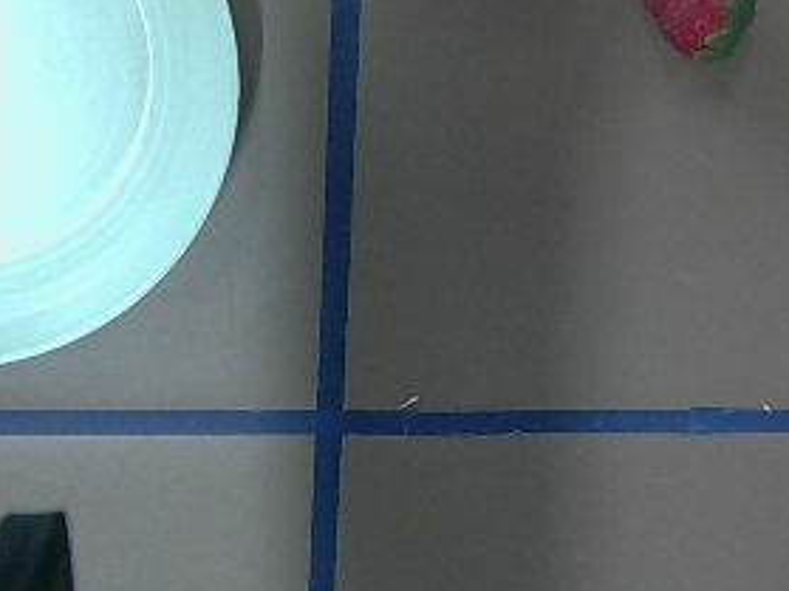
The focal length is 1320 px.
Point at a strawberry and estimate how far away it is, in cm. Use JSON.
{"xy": [699, 4], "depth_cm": 42.6}
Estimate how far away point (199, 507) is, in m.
0.497
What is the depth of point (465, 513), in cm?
50.7
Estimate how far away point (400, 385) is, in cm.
48.8
